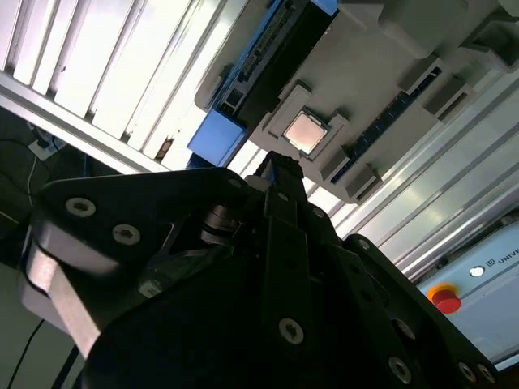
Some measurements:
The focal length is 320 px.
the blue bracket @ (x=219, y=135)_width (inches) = 0.8
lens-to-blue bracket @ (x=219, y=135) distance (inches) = 6.5
